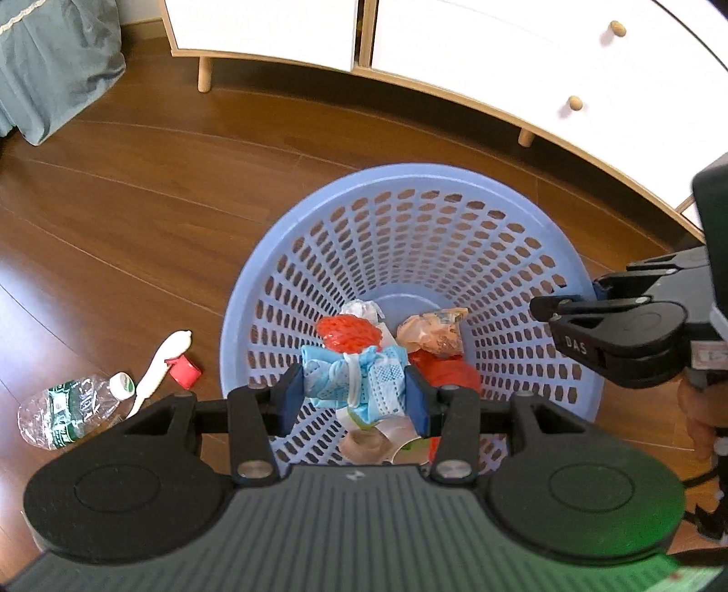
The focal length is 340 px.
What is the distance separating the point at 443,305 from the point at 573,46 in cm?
41.9

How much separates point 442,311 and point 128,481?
0.40 m

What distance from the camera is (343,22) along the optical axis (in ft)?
1.18

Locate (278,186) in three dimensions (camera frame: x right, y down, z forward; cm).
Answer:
(-11.6, -16.8, 48.1)

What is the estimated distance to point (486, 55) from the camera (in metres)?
0.37

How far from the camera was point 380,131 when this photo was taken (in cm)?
54.3

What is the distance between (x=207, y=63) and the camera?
527 mm

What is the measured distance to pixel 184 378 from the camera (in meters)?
0.36

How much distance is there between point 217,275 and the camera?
0.42 m

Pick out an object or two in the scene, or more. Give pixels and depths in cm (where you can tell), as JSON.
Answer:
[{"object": "clear plastic bottle", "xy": [68, 410]}, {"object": "crumpled blue face mask", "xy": [355, 380], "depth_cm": 15.1}, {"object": "small red cap", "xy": [184, 374], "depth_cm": 35.7}, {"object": "wooden floor", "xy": [136, 218], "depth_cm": 44.8}, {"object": "teal curtain", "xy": [54, 59]}, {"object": "white cabinet", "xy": [500, 59], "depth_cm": 36.4}]

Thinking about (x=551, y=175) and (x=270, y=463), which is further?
(x=551, y=175)

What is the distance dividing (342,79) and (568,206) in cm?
51.2

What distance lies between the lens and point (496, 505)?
4.9cm

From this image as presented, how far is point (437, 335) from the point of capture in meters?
0.40

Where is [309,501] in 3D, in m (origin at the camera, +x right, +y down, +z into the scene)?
(-0.009, 0.037, 0.054)

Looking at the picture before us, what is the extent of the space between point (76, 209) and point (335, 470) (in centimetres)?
67.4

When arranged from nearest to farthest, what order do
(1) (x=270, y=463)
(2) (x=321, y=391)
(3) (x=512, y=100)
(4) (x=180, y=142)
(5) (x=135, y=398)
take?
(1) (x=270, y=463)
(2) (x=321, y=391)
(5) (x=135, y=398)
(3) (x=512, y=100)
(4) (x=180, y=142)

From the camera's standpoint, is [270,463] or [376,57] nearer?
[270,463]
